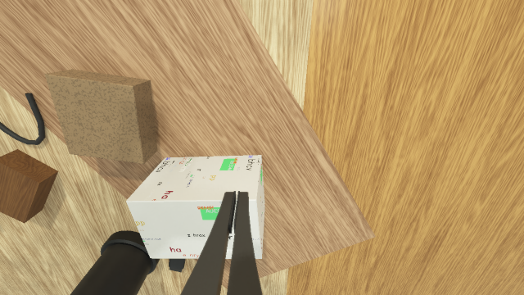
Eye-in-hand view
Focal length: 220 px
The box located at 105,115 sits 7.9 inches from the gripper's fingertips.
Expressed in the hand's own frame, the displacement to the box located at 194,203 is 2.0 inches to the left, 2.8 inches down and 3.1 inches forward.
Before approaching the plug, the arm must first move 5.1 inches to the left and 10.7 inches down.
